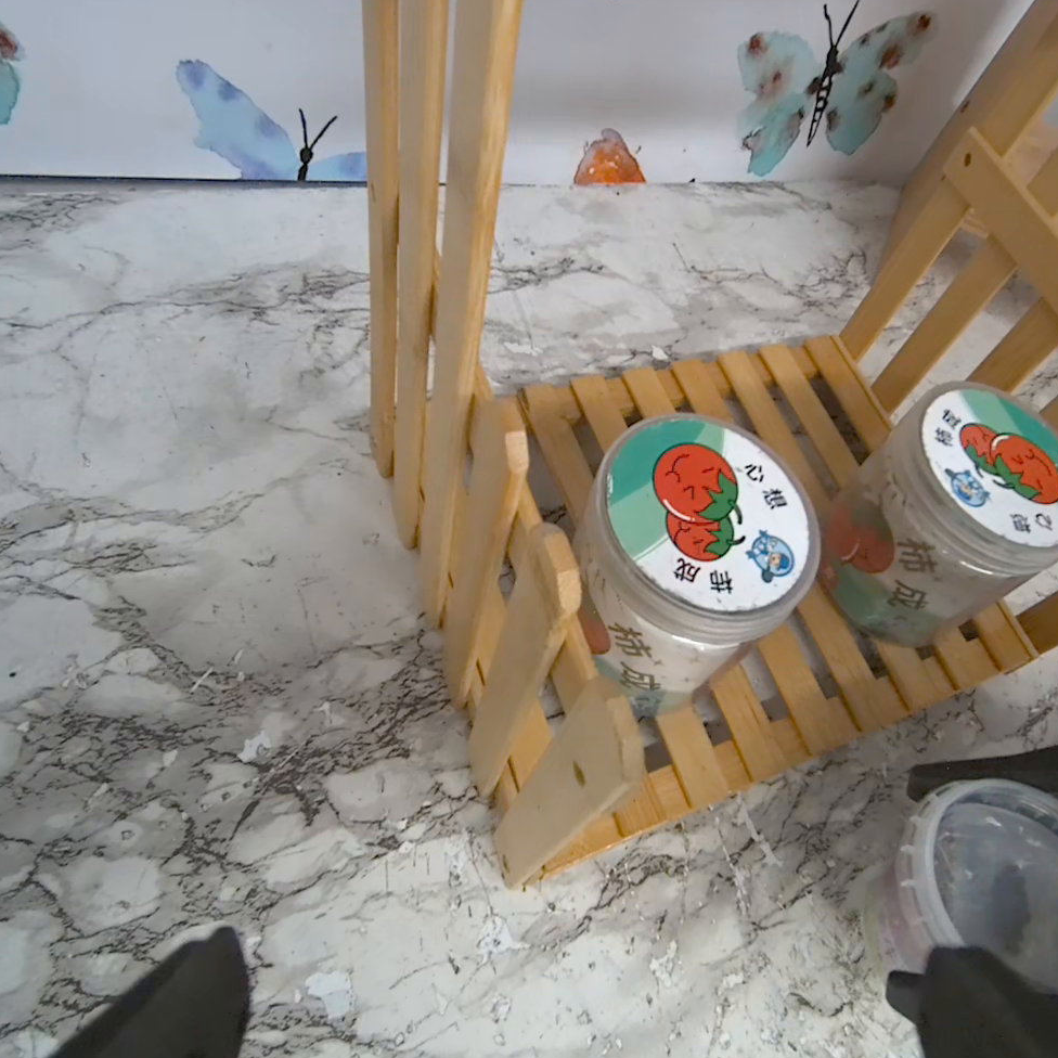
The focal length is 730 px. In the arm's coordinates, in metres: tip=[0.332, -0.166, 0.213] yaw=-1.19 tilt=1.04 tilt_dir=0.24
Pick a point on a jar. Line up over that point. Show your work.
Jar: at (964, 510)
Going straight down, the gripper lands at: (448, 1023)
Gap right in the image ≈ 0.173 m
Gap up in the image ≈ 0.157 m
Image right, in the arm's axes = (cos(yaw), sin(yaw)) = (cos(-1.19), sin(-1.19)) = (0.372, -0.928)
Image up, in the arm's axes = (-sin(yaw), cos(yaw)) = (0.928, 0.372)
Move = gap right * image right + gap up * image up = 0.173 * (0.372, -0.928) + 0.157 * (0.928, 0.372) = (0.210, -0.102) m
Target = tip + move = (0.332, -0.166) + (0.210, -0.102) = (0.542, -0.268) m
Distance to move = sqrt(0.210^2 + (-0.102)^2) = 0.233 m
Lined up before moving (within 0.02 m)? 0.233 >= 0.02, so no
